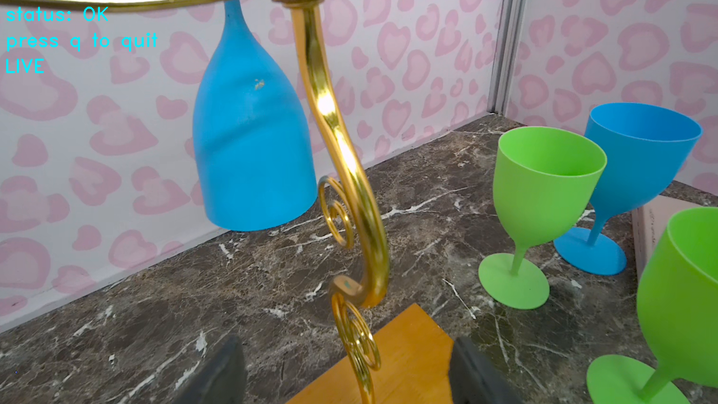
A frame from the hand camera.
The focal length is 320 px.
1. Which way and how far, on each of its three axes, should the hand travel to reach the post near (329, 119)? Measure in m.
0.003 left, 0.058 up, 0.031 forward
